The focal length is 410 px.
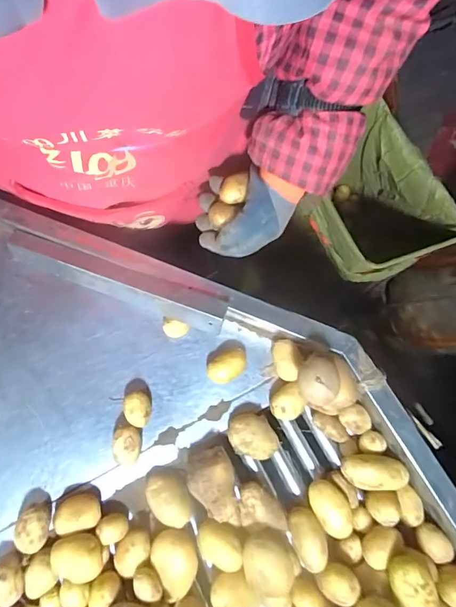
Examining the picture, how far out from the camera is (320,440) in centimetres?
55.2

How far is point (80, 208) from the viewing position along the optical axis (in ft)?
1.52

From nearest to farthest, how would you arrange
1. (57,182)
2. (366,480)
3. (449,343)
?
(57,182), (366,480), (449,343)

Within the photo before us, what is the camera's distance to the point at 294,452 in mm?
547

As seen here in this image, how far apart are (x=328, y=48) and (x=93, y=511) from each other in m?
0.53

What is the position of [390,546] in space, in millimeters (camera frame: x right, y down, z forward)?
(159, 243, 494)

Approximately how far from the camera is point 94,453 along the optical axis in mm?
506

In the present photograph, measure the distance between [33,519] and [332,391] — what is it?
1.151ft

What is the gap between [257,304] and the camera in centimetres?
51.6

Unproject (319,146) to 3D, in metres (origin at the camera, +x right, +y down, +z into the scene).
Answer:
(0.086, -0.156, 0.394)

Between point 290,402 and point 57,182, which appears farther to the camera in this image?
point 290,402

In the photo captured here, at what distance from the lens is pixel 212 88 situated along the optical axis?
0.26 m

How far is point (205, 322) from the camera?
1.632 feet

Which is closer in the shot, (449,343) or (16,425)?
(16,425)

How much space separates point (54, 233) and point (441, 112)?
158.5 centimetres

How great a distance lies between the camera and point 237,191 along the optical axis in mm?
450

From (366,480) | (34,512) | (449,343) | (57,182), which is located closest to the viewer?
(57,182)

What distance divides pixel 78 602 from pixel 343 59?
601 mm

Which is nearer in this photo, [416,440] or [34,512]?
[34,512]

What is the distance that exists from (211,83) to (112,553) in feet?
1.65

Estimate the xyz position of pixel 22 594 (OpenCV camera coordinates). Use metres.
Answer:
(-0.225, 0.308, 0.456)

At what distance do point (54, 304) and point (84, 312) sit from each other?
0.04 m

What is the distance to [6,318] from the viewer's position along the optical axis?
0.52 metres
